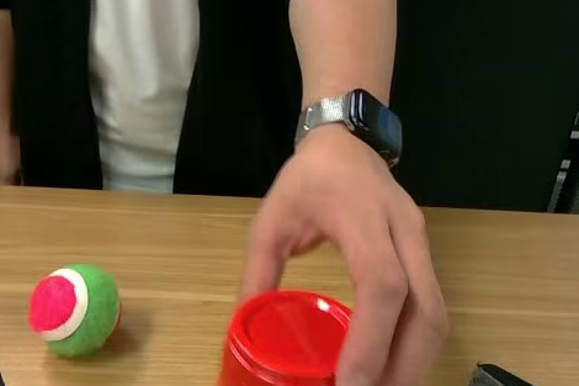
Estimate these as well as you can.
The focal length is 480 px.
1. Robot gripper fingers open to 20cm: is the ball located at (75, 306) too wide to fit between them?
Nope.
2. If the camera stays put, does the ball located at (75, 306) need to go right or left to end up horizontally centred?
Right.
